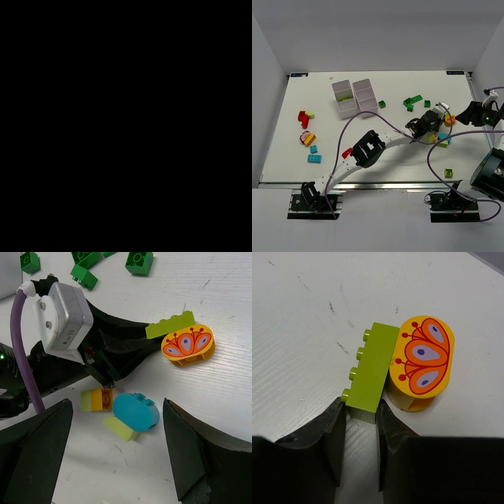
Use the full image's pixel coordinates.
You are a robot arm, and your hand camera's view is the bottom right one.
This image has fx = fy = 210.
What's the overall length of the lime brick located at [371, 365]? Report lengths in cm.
6.8
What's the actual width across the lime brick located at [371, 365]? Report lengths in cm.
2.2
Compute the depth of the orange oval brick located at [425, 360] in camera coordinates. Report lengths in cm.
13.3
